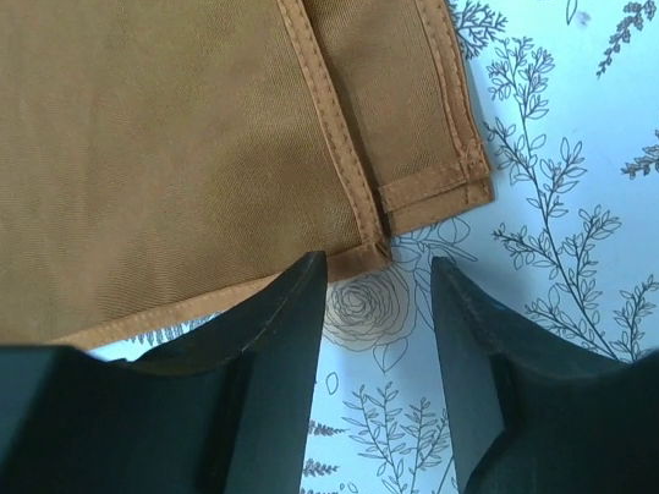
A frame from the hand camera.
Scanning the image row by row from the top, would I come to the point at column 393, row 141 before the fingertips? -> yes
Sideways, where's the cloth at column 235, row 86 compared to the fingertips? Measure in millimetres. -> 45 millimetres to the left
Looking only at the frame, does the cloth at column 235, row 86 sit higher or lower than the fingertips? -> higher
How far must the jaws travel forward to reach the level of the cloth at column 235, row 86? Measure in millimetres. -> 44 millimetres
